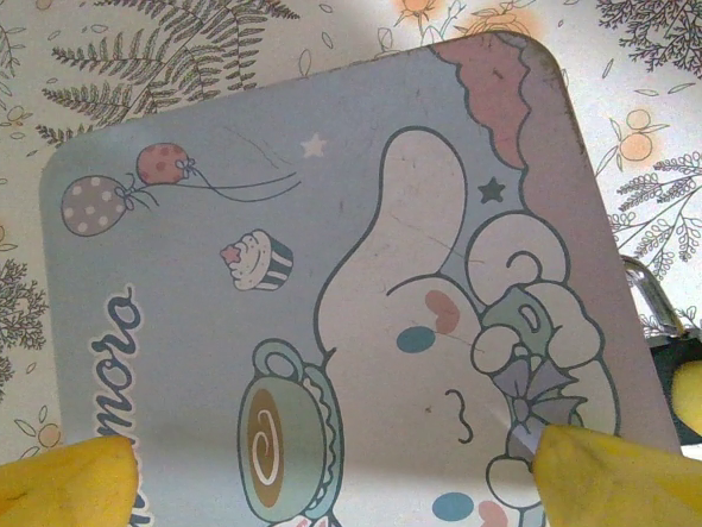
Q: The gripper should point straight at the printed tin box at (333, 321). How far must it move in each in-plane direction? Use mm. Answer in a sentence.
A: Lining up the fingers on the printed tin box at (333, 321) means moving them 0 millimeters left and 21 millimeters up.
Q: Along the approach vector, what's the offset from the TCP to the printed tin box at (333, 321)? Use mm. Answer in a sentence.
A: In the pointing direction, the distance still to close between the jaws and the printed tin box at (333, 321) is 17 millimeters.
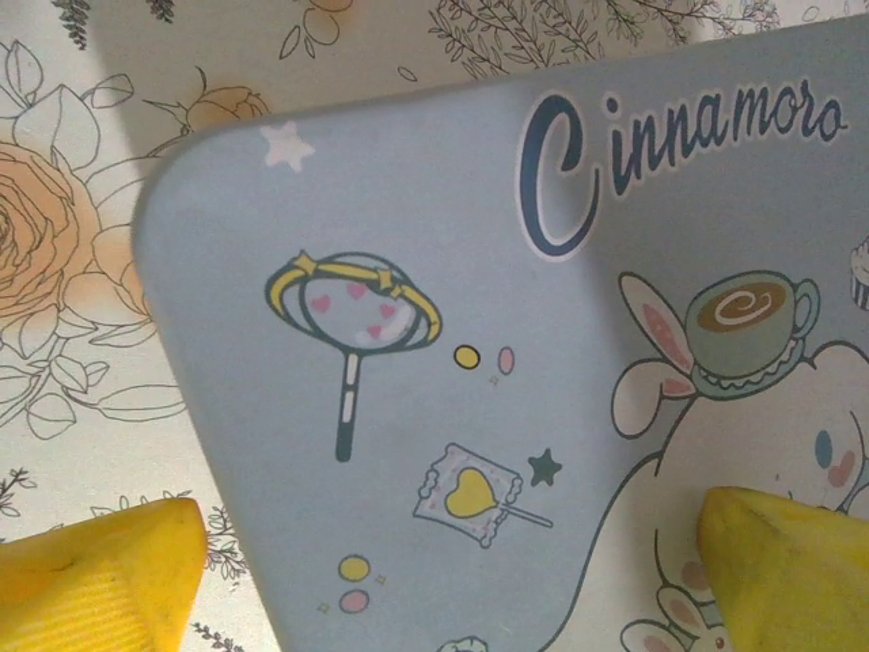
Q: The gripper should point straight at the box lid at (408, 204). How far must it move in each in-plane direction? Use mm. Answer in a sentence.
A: Lining up the fingers on the box lid at (408, 204) means moving them 6 millimeters left and 56 millimeters up.
